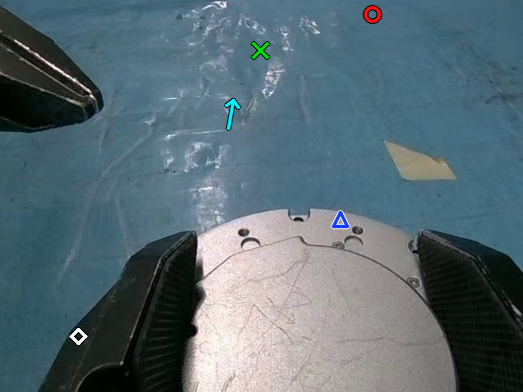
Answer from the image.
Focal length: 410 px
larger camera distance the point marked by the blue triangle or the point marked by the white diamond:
the point marked by the blue triangle
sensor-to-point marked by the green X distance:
27 cm
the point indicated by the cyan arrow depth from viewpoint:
23 cm
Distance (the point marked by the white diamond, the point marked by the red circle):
32 cm
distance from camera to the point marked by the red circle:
32 cm
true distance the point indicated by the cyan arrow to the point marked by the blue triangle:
14 cm
